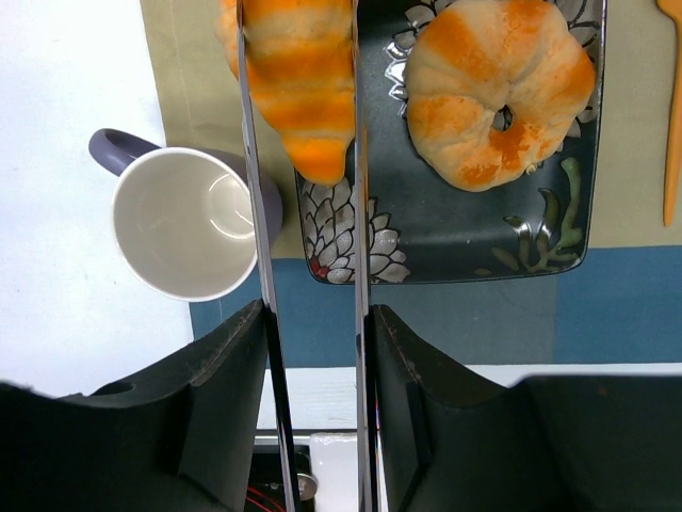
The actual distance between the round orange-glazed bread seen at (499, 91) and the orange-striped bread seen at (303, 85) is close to 114 millimeters.
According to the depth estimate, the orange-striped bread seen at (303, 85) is 192 millimeters from the camera.
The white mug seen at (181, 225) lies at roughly 271 millimeters from the camera.
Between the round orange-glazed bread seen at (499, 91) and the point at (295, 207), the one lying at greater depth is the point at (295, 207).
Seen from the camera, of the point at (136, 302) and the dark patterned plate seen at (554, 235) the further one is the point at (136, 302).
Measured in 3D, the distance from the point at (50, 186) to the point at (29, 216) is 33 millimeters.
